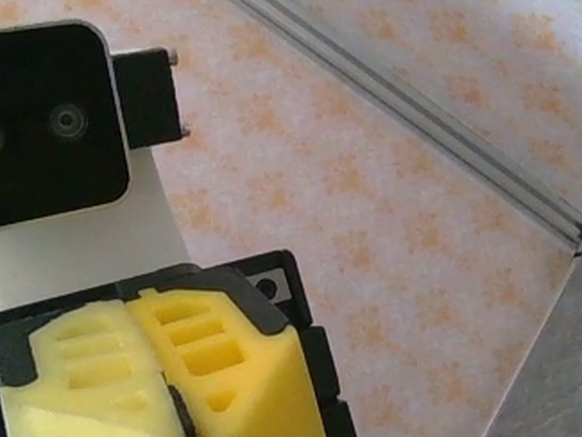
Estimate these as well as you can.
please estimate depth for the spot at (136, 70)
[millimeters] Answer: 173mm
please estimate depth for the spot at (291, 215)
[millimeters] Answer: 840mm
please estimate depth for the spot at (575, 119)
[millimeters] Answer: 752mm
please estimate depth for the spot at (495, 428)
[millimeters] Answer: 734mm
please estimate depth for the spot at (36, 179)
[millimeters] Answer: 159mm
please estimate depth for the spot at (437, 240)
[millimeters] Answer: 875mm
